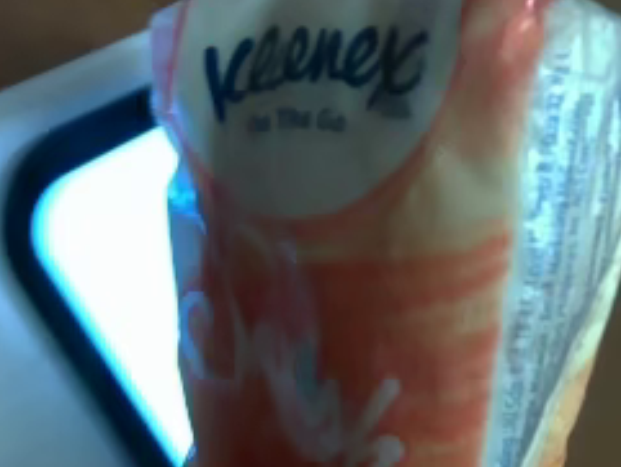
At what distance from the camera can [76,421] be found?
0.397ft

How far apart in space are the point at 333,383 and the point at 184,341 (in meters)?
0.02

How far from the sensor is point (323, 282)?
0.08 metres

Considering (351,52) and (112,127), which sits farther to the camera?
(112,127)

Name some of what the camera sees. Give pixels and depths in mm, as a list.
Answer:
- soft orange-and-white Kleenex tissue pack [385,243]: 77 mm

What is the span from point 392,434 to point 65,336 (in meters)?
0.06

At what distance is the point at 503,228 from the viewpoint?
7.4 centimetres

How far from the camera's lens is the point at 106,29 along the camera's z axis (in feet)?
0.74

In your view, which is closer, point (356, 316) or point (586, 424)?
point (356, 316)

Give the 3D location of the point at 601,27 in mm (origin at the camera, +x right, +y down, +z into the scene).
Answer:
(28, -20, 77)

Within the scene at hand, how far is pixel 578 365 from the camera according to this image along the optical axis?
0.09 metres

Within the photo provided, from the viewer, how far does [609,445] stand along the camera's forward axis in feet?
0.77

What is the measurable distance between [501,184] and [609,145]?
0.01 metres

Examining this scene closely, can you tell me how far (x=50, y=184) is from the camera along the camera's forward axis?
0.12 metres

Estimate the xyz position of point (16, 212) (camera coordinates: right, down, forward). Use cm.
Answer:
(-3.9, -0.3, 12.2)

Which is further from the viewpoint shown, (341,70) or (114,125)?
(114,125)

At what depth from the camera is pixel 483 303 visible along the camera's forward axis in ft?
0.25
